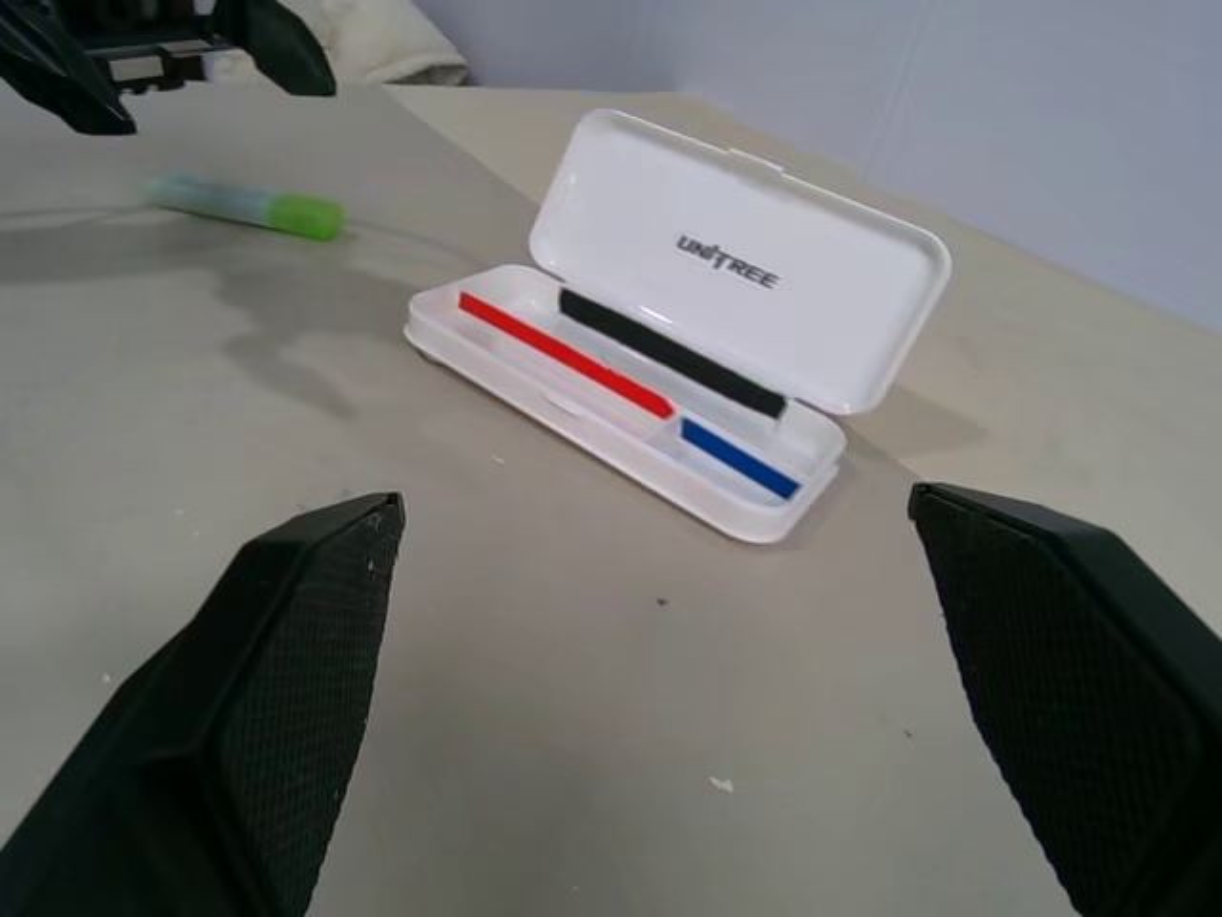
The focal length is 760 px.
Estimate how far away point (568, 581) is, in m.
0.25
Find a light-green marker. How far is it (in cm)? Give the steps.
Position in the image: (249, 203)
Edge pixels: (153, 185), (344, 225)
Apparent size = sqrt((344 - 153)^2 + (225 - 185)^2) = 195 px
Real size: about 11.1 cm
Distance from the camera = focal length * real size / apparent size = 760 * 11.1 / 195 = 43.3 cm
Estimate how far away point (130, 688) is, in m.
0.06
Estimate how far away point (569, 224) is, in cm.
36.7
